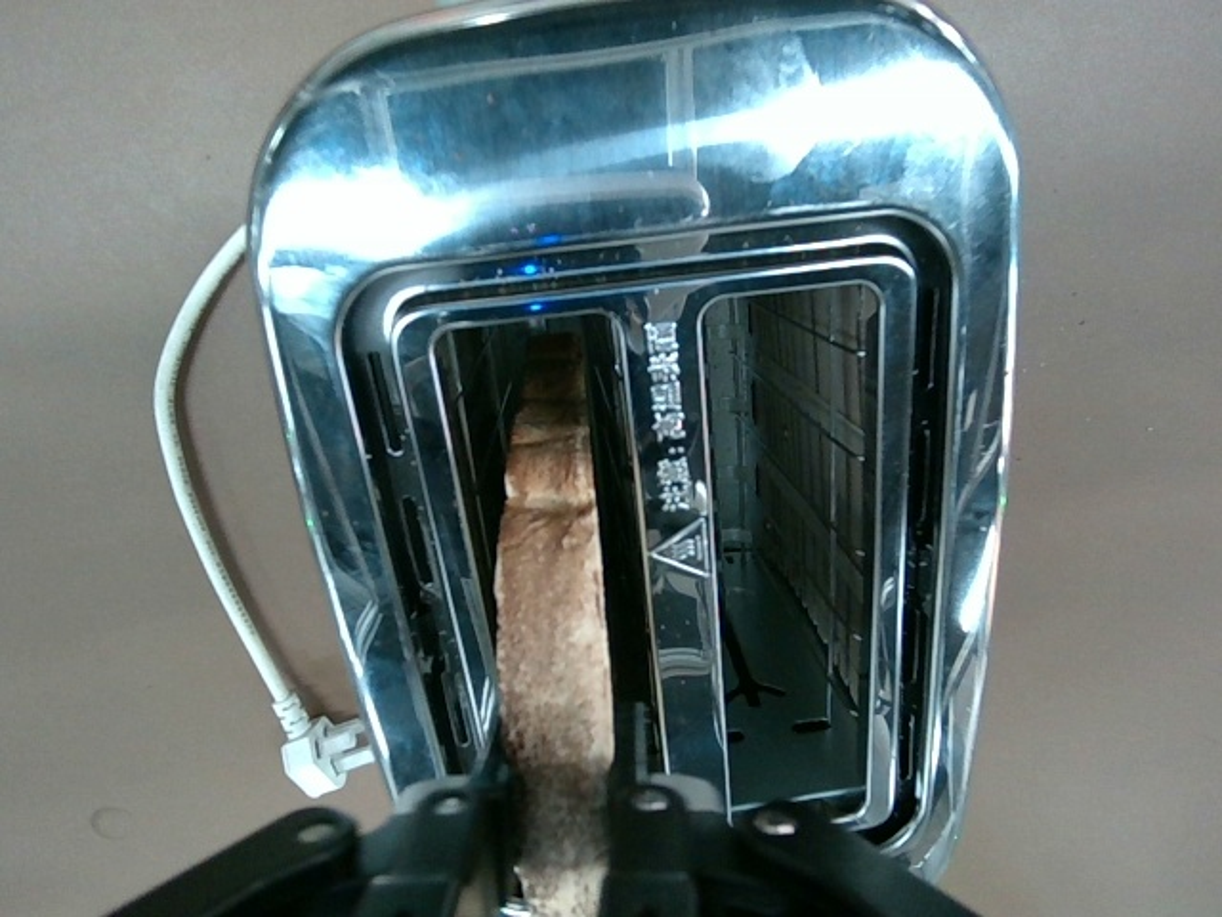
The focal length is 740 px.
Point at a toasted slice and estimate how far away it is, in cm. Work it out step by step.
Location: (556, 629)
Opposite edges: (497, 630), (606, 624)
Apparent span = √((606 - 497)² + (630 - 624)²) = 109 px
Actual span ≈ 1.9 cm
Distance = focal length · actual span / apparent span = 740 · 1.9 / 109 = 12.9 cm
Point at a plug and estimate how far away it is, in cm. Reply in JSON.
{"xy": [314, 755], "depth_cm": 36.7}
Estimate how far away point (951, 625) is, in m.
0.173
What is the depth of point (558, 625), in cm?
13.2
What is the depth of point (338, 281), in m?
0.136
